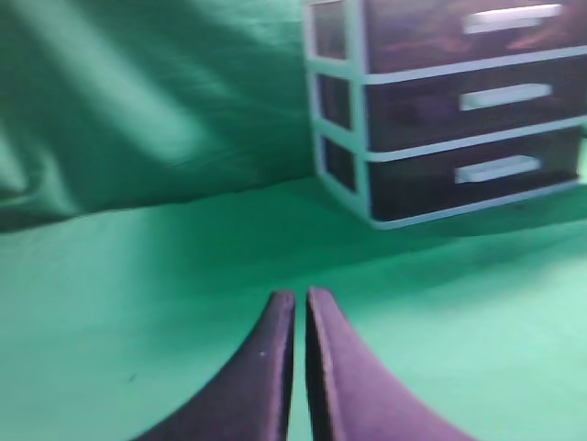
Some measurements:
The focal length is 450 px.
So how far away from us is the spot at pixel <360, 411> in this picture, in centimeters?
About 6.8 centimeters from the camera.
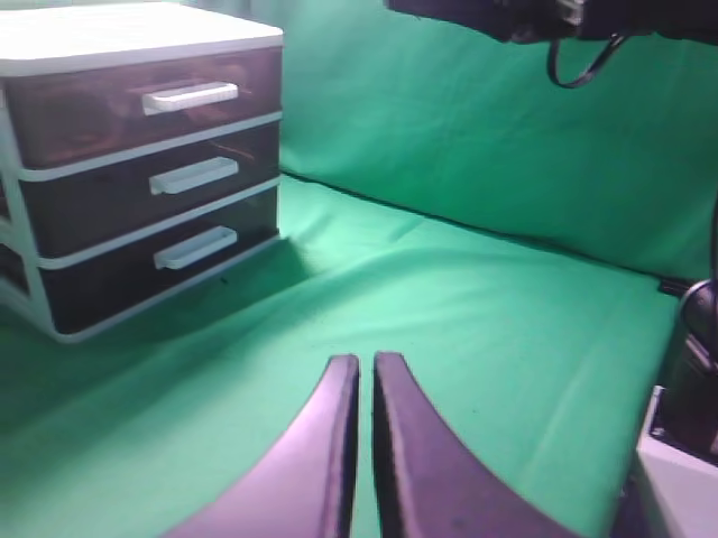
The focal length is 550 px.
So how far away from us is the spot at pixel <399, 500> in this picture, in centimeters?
About 6.8 centimeters from the camera.
